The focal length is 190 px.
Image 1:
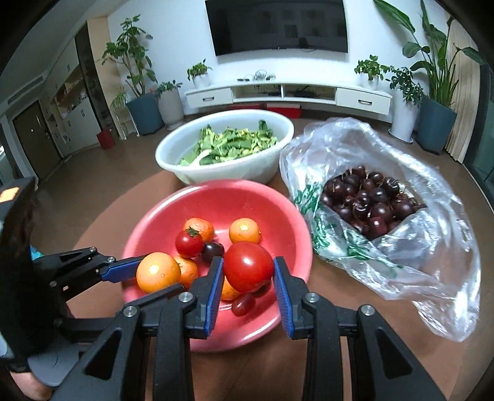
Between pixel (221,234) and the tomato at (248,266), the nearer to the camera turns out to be the tomato at (248,266).
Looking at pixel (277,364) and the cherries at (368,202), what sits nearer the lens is pixel (277,364).
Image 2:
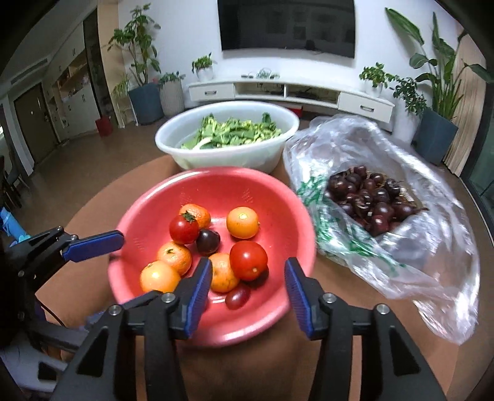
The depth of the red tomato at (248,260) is 5.8 inches.
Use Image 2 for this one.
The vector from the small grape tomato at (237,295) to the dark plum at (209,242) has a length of 2.5 inches.
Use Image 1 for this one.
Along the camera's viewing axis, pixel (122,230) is 11.2 inches out.
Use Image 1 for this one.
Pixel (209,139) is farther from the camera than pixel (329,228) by 6.2 inches.
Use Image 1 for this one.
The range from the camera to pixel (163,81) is 67.4 inches.
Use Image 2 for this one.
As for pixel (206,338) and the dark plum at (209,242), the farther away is the dark plum at (209,242).
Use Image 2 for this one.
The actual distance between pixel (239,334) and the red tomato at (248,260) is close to 2.4 inches.
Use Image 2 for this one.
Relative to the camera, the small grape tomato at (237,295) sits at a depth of 6.4 inches.
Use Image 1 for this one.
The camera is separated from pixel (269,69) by 60.1 inches.
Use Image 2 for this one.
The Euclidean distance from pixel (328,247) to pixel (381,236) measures 2.3 inches.
